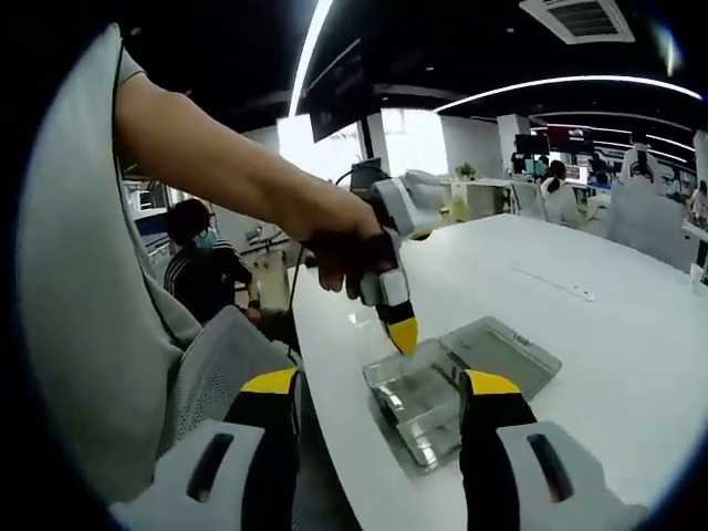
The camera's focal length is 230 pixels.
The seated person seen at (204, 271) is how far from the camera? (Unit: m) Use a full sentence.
The seated person seen at (204, 271) has a depth from the camera of 0.824 m.
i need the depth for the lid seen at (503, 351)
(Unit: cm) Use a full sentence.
The distance between the lens and the lid seen at (503, 351) is 29.8 cm.
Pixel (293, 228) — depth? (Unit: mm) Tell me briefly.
In camera coordinates, pixel (293, 228) has a depth of 221 mm.
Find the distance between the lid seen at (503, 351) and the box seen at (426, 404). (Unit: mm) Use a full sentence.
Measured point to point, the lid seen at (503, 351) and the box seen at (426, 404) are 143 mm apart.
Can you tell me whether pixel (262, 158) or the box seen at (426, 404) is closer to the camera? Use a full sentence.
Of pixel (262, 158) and the box seen at (426, 404), nearest the camera position is pixel (262, 158).
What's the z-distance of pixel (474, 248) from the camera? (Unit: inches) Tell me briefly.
In camera coordinates, pixel (474, 248) has a depth of 29.7 in.
